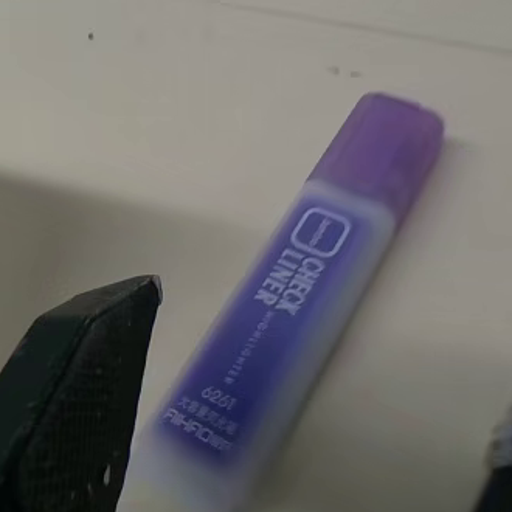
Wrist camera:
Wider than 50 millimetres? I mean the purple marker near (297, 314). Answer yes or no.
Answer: no
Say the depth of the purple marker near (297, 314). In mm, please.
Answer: ~136 millimetres
